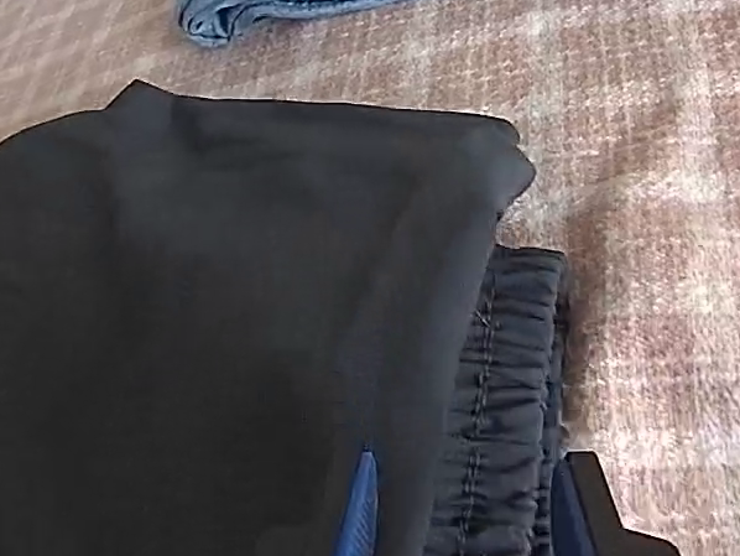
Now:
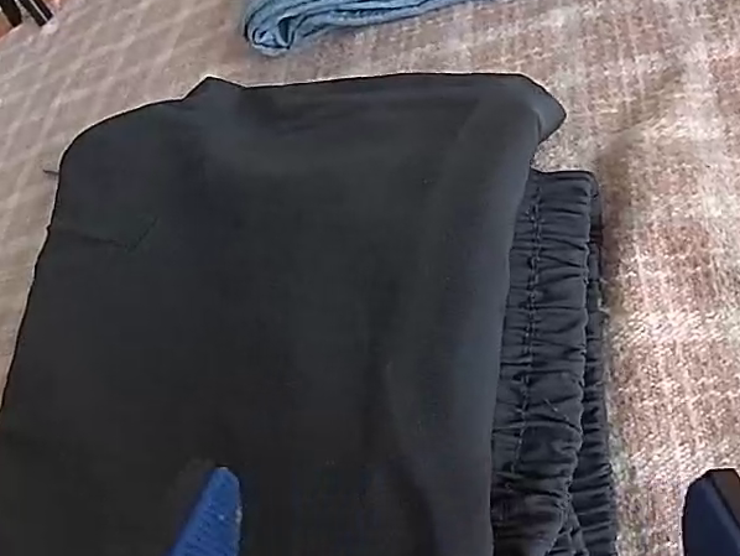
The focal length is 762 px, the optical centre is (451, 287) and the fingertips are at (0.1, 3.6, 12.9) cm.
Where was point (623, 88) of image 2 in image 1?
[606, 124]
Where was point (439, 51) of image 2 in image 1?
[396, 56]
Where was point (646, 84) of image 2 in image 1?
[634, 122]
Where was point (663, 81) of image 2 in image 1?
[655, 118]
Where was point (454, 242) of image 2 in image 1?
[397, 347]
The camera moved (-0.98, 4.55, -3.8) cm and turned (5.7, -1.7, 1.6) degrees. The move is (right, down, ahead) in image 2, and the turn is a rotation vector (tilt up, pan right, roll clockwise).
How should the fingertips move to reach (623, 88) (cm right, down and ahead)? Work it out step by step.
Match in image 1: (606, 124)
Lens distortion: small
With the camera's turn undone = (606, 124) rotated by (-5.7, 1.7, -1.6) degrees = (623, 197)
Parallax in y = 197 - 88 = 109 px
Pixels from centre = 197 - 287 = -90 px
Depth = (focal length * move down - pixels from centre * move ahead) / parallax = (762 * 4.55 - (-90) * (-3.8)) / 109 = (3467.1 - 342) / 109 = 3125.1 / 109 = 28.7 cm
Right of the camera ≈ 6.8 cm
Down from the camera ≈ -7.8 cm
Offset = (right, down, depth) - fingertips = (6.8, -7.8, 28.7) - (0.1, 3.6, 12.9) = (6.7, -11.4, 15.8) cm
Would closing now pinch that exact spot? no
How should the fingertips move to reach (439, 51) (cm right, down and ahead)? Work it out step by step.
Match in image 1: (396, 56)
Lens distortion: small
With the camera's turn undone = (396, 56) rotated by (-5.7, 1.7, -1.6) degrees = (415, 138)
Parallax in y = 138 - 51 = 87 px
Pixels from centre = 138 - 287 = -149 px
Depth = (focal length * move down - pixels from centre * move ahead) / parallax = (762 * 4.55 - (-149) * (-3.8)) / 87 = (3467.1 - 566.2) / 87 = 2900.9 / 87 = 33.3 cm
Right of the camera ≈ -0.5 cm
Down from the camera ≈ -10.7 cm
Offset = (right, down, depth) - fingertips = (-0.5, -10.7, 33.3) - (0.1, 3.6, 12.9) = (-0.6, -14.3, 20.4) cm
Would closing now pinch that exact spot? no
